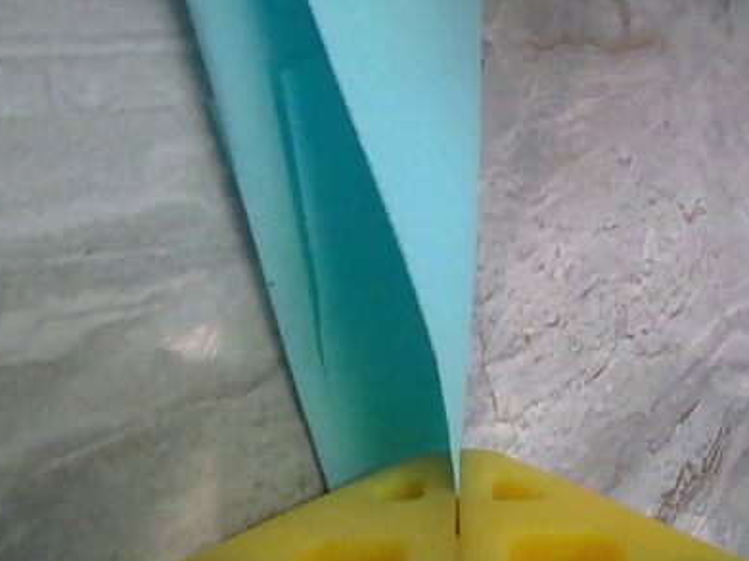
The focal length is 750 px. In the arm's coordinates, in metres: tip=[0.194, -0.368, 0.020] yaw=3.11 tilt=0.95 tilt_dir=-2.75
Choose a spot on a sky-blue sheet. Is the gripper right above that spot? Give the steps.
Sky-blue sheet: pixel (364, 138)
Spot straight below the gripper: (407, 480)
Gap right in the picture ≈ -0.014 m
Gap up in the picture ≈ 0.044 m
Picture right, in the arm's axes = (cos(yaw), sin(yaw)) = (cos(3.11), sin(3.11)) = (-1.000, 0.032)
Picture up, in the arm's axes = (-sin(yaw), cos(yaw)) = (-0.032, -1.000)
Move = gap right × picture right + gap up × picture up = -0.014 × (-1.000, 0.032) + 0.044 × (-0.032, -1.000) = (0.013, -0.044) m
Goal = tip + move = (0.194, -0.368) + (0.013, -0.044) = (0.207, -0.412) m
Distance to move = √(0.013² + (-0.044)²) = 0.046 m
Lined up (within 0.02 m)? 0.046 ≥ 0.02, so no
